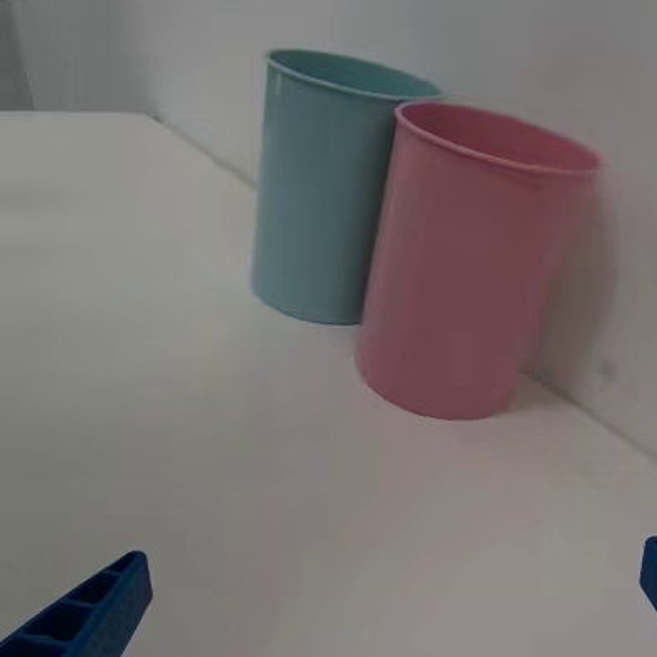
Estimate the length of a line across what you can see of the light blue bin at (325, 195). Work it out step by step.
Physical size ≈ 26.4 cm
Opposite edges: (276, 310), (359, 61)
Size in pixels = √((359 − 276)² + (310 − 61)²) = 262 px
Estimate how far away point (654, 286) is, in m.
0.547
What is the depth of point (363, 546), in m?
0.432
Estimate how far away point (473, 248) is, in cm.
48.4
